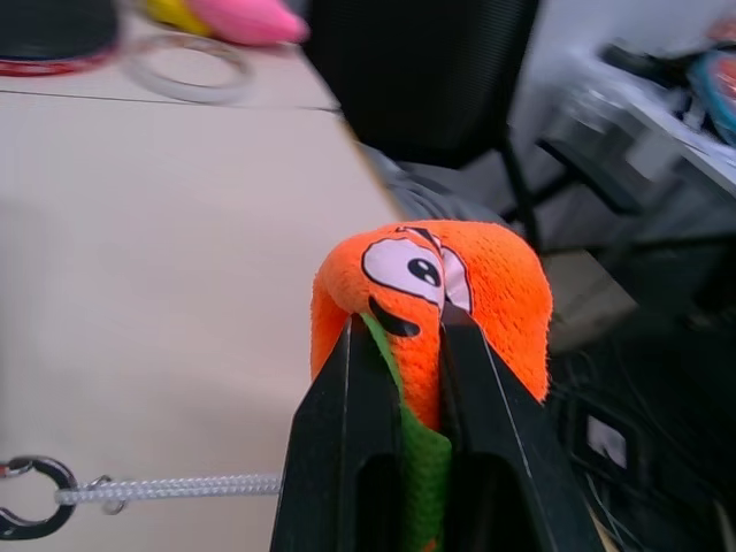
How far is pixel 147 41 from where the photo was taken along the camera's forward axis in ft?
1.306

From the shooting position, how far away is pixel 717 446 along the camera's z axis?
859mm

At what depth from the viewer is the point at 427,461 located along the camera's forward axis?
2.49 inches

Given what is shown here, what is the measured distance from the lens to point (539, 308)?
4.29 inches

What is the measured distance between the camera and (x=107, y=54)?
0.360 meters

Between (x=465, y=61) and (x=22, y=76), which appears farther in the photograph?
(x=465, y=61)

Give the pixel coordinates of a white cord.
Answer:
(173, 490)

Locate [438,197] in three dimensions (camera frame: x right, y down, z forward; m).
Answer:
(0.151, -0.154, 0.901)

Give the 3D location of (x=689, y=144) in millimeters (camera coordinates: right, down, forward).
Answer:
(724, -290, 995)

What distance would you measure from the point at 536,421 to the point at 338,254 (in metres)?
0.051

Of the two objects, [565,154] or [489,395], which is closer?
[489,395]

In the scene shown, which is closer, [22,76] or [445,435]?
[445,435]

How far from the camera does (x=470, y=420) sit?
6.1 cm

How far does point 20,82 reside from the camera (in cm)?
30.6

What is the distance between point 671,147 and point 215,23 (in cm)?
110.0

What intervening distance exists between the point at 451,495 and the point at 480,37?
2.957 ft

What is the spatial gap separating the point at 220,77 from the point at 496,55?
0.644m

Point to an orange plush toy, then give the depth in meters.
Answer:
(460, 288), 0.101 meters

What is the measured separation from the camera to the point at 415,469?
0.064 meters
